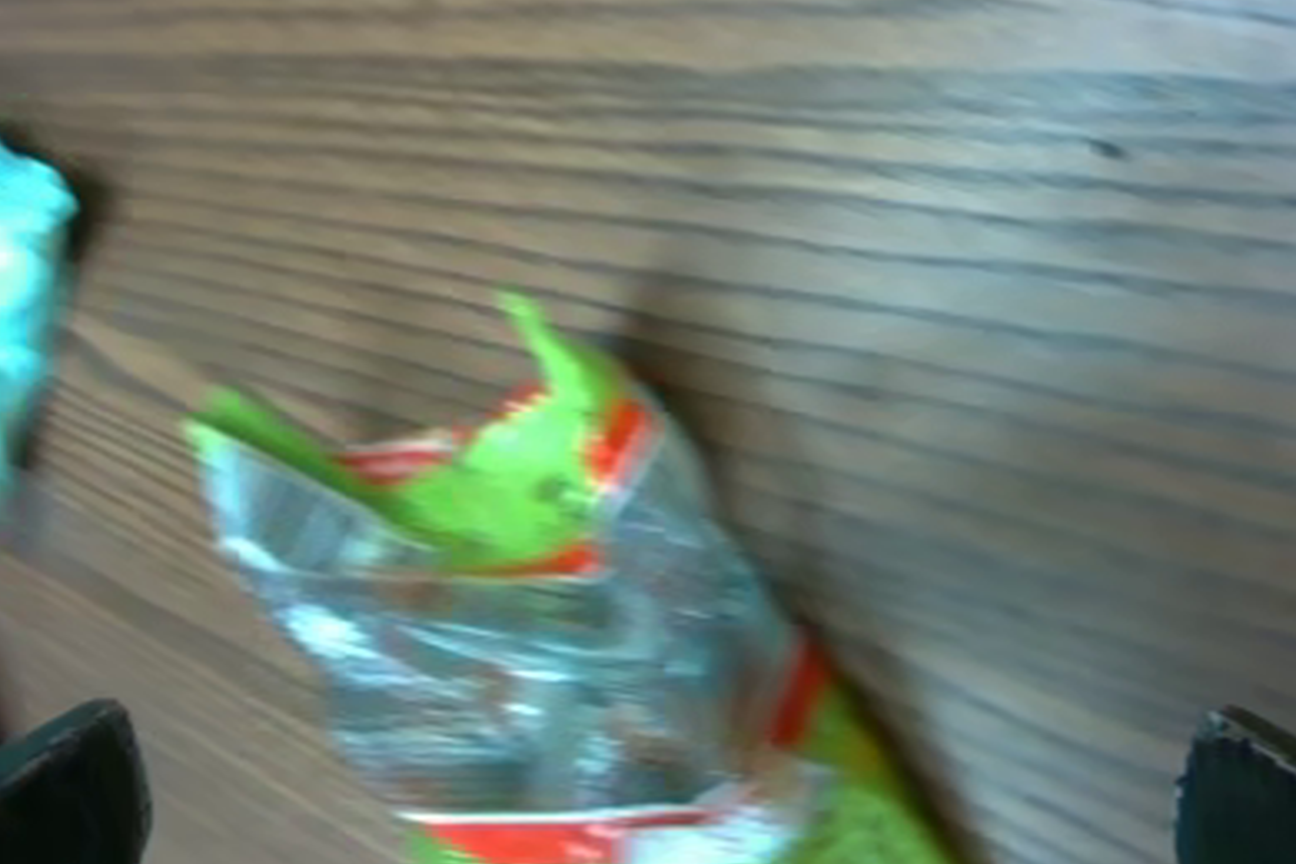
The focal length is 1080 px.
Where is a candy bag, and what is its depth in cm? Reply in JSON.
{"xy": [586, 706], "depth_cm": 19.4}
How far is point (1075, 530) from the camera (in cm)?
19.7
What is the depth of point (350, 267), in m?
0.260
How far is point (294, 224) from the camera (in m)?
0.266
